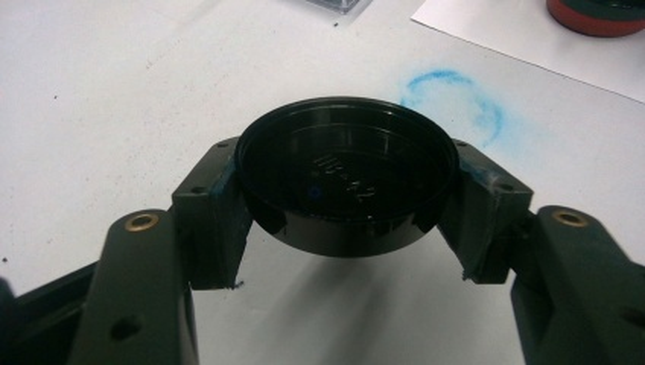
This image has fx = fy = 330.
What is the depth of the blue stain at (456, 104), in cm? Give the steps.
True size ≈ 4.8 cm
Edge pixels: (414, 78), (501, 132)
Size in pixels = √((501 - 414)² + (132 - 78)²) = 102 px
Depth = focal length · true size / size in pixels = 330 · 4.8 / 102 = 15.5 cm
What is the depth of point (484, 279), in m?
0.081
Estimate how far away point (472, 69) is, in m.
0.162
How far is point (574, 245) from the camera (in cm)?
6.3
